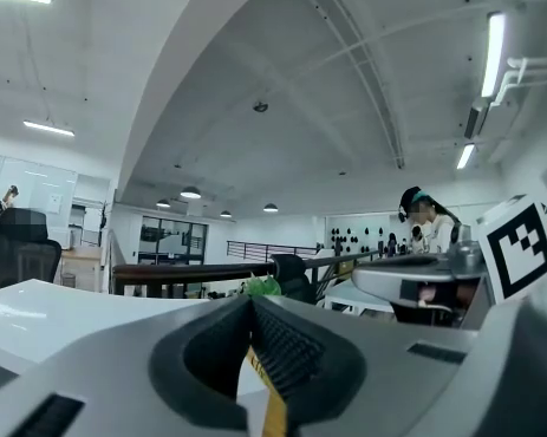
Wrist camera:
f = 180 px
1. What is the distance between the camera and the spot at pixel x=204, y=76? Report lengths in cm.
Approximately 201.3 cm.
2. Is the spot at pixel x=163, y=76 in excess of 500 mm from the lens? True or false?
True.
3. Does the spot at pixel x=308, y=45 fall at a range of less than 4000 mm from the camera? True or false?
True.
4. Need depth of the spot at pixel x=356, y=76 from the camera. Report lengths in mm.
The spot at pixel x=356, y=76 sits about 2070 mm away.
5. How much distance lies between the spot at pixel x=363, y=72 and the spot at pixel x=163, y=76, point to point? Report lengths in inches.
Best guess: 95.5 in.
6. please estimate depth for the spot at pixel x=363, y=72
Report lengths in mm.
About 1865 mm.
